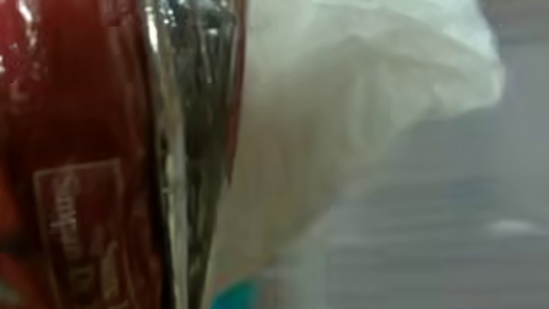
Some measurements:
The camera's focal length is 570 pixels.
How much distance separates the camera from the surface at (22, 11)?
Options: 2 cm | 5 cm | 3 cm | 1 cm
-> 5 cm
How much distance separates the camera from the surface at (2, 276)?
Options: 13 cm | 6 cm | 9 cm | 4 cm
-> 6 cm
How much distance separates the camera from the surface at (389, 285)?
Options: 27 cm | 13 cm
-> 27 cm
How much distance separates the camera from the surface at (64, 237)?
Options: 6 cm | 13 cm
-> 6 cm
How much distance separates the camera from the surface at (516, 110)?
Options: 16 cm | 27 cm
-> 27 cm
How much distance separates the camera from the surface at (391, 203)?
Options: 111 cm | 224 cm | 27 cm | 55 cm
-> 27 cm
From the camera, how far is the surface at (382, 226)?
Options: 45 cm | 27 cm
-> 27 cm
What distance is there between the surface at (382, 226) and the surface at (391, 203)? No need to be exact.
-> 1 cm
